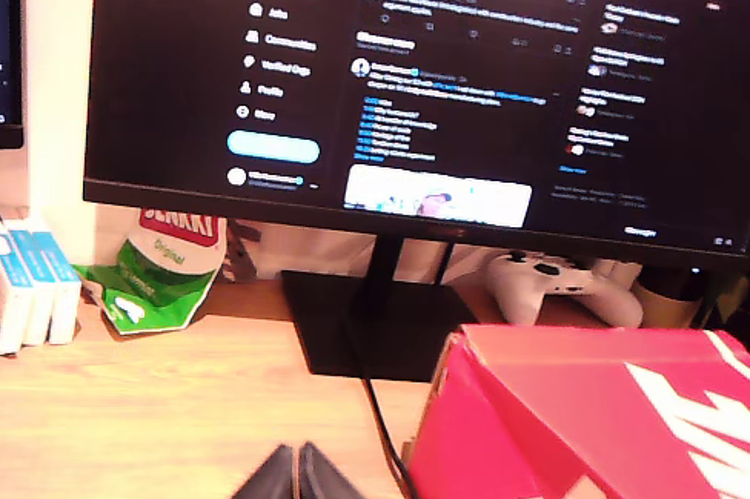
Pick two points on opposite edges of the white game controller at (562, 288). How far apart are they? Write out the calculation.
Physical size ~ 14.5 cm
Endpoints: (487, 286), (627, 290)
Size in pixels = sqrt((627 - 487)**2 + (290 - 286)**2) = 140 px
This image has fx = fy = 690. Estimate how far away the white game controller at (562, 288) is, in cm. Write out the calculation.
Distance from the camera = focal length * physical size / size in pixels = 690 * 14.5 / 140 = 71.5 cm
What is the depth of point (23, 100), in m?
0.513
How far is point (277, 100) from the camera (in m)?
0.484
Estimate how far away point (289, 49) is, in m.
0.471
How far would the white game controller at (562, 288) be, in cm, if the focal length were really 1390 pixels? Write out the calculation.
Distance from the camera = focal length * physical size / size in pixels = 1390 * 14.5 / 140 = 144.0 cm
